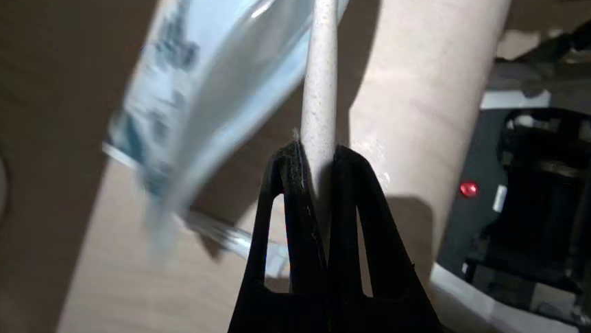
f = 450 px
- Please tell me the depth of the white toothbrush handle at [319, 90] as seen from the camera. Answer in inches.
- About 4.9 in
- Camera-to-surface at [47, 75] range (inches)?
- About 11.3 in
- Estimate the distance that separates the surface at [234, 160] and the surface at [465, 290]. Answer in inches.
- About 23.5 in
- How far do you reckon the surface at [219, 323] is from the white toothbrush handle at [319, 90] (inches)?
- About 7.1 in
